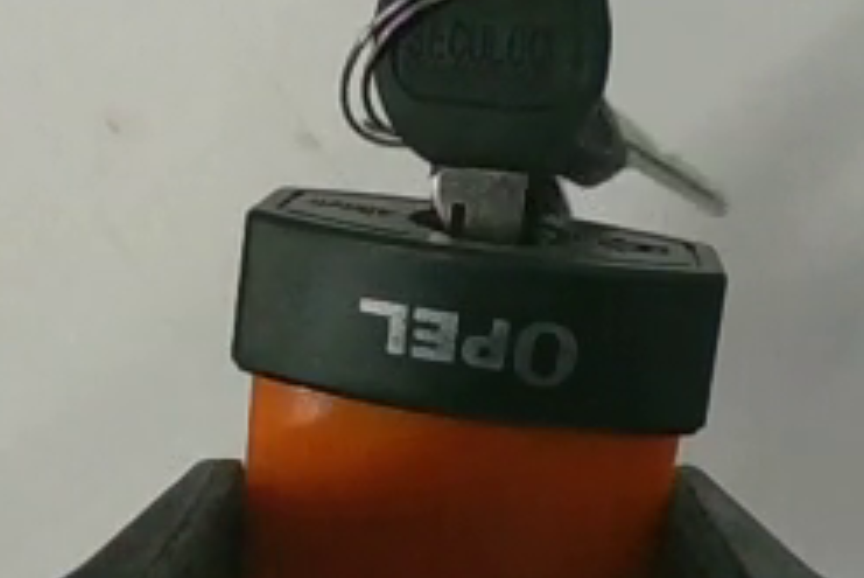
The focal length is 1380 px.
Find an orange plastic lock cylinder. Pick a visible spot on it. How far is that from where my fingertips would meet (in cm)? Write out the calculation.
Where the fingertips would meet: at (450, 502), depth ≈ 14.9 cm
Orange plastic lock cylinder: at (400, 527), depth ≈ 13.1 cm
Forward = object depth − fingertip depth = 13.1 − 14.9 = -1.8 cm
Right of the fingertips ≈ -0.5 cm
Down from the fingertips ≈ 0.0 cm
Total distance = √(forward² + right² + down²) = √((-1.8)² + (-0.5)² + 0.0²) = 1.9 cm
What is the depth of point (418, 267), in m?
0.12
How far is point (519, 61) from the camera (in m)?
0.13
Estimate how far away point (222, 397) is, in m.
0.28
